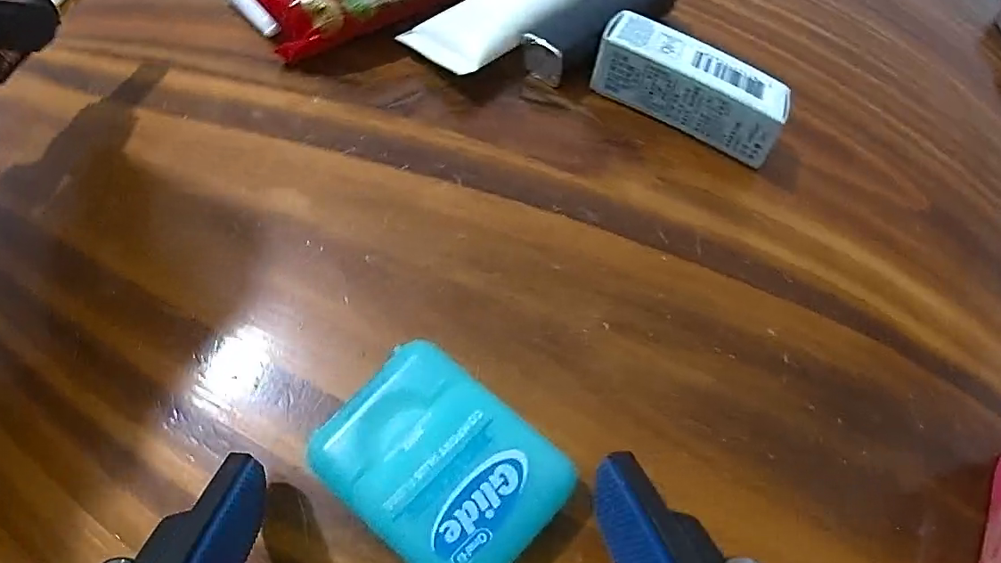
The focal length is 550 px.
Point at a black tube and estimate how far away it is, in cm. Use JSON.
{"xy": [605, 18], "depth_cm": 16.6}
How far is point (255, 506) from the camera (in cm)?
10.8
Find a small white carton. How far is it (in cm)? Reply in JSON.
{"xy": [694, 89], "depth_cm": 14.8}
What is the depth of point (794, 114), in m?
0.169
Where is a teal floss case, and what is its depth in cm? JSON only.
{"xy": [440, 468], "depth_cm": 10.8}
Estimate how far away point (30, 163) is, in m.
0.181
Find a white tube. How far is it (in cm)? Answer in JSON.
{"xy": [520, 0], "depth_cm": 17.1}
